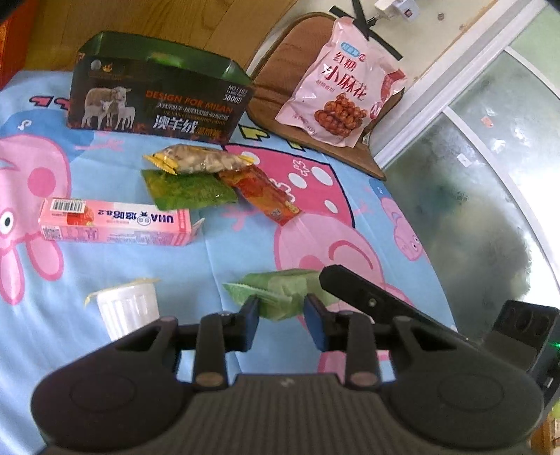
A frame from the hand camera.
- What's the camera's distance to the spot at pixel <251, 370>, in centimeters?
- 16.6 centimeters
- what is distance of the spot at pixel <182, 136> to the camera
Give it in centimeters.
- 26.1 centimeters
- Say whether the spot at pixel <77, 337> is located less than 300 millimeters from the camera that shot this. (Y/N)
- Y
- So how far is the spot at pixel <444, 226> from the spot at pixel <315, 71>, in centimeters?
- 44.2 centimeters
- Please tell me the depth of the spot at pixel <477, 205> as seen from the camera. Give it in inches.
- 18.4 inches
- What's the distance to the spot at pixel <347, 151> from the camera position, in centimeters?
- 52.0 centimeters
